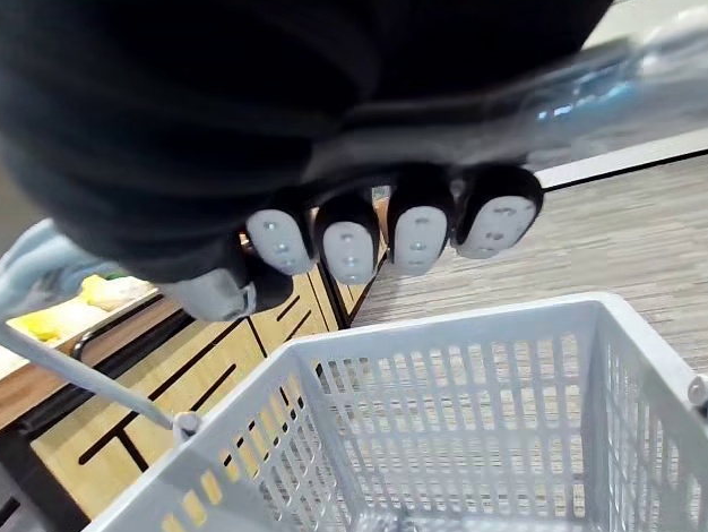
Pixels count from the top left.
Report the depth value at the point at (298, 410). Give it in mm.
303 millimetres

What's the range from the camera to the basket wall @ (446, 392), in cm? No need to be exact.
29 centimetres

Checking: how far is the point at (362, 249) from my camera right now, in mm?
87 millimetres

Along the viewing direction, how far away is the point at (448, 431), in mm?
293 millimetres

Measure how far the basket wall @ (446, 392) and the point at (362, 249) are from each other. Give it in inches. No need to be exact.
9 inches

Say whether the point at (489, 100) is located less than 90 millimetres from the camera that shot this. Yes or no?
yes

